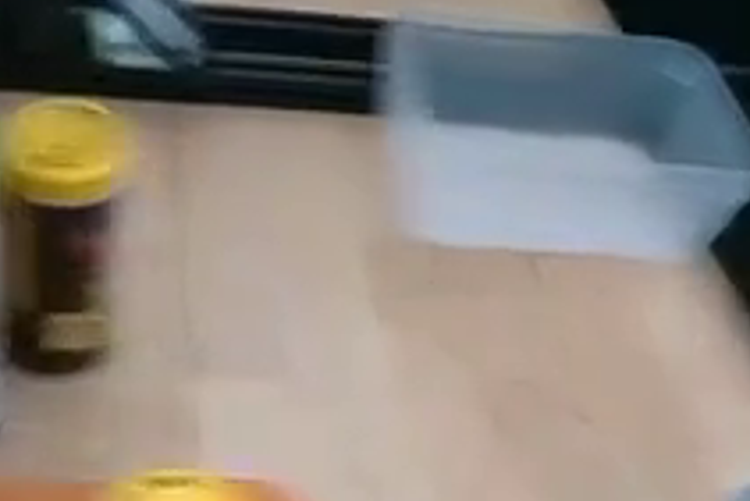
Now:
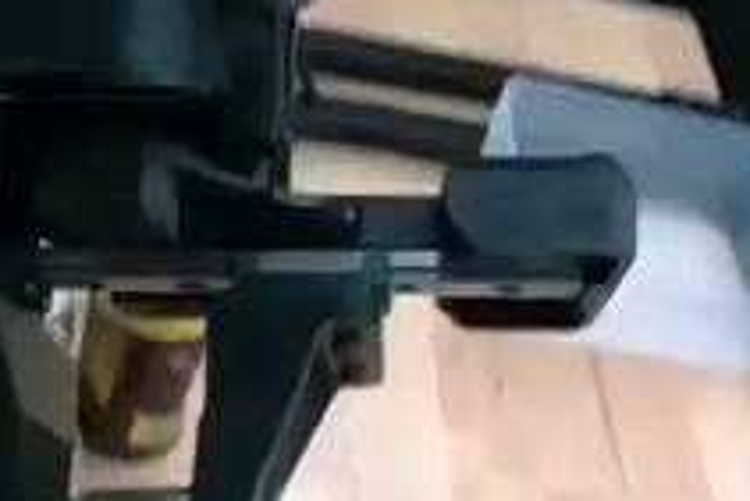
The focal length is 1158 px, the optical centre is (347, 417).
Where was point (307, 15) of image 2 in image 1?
[208, 5]
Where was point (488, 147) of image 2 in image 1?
[393, 85]
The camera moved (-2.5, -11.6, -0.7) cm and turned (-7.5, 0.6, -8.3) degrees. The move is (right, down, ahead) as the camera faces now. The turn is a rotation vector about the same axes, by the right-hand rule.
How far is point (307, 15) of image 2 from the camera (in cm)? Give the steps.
Same point in image 1: (208, 5)
Lens distortion: small
With the camera's turn undone = (208, 5) rotated by (7.5, -0.6, 8.3) degrees = (263, -193)
Parallax in y = -193 - 15 = -208 px
Pixels from centre = -193 - 417 = -610 px
Depth = (focal length · move down - pixels from centre · move ahead) / parallax = (1158 · (-11.6) - (-610) · (-0.7)) / (-208) = (-13432.8 - 427) / (-208) = -13859.8 / (-208) = 66.6 cm
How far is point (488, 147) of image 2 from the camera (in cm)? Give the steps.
Same point in image 1: (393, 85)
Lens distortion: small
With the camera's turn undone = (393, 85) rotated by (7.5, -0.6, 8.3) degrees = (444, -76)
Parallax in y = -76 - 147 = -223 px
Pixels from centre = -76 - 417 = -493 px
Depth = (focal length · move down - pixels from centre · move ahead) / parallax = (1158 · (-11.6) - (-493) · (-0.7)) / (-223) = (-13432.8 - 345.1) / (-223) = -13777.9 / (-223) = 61.8 cm
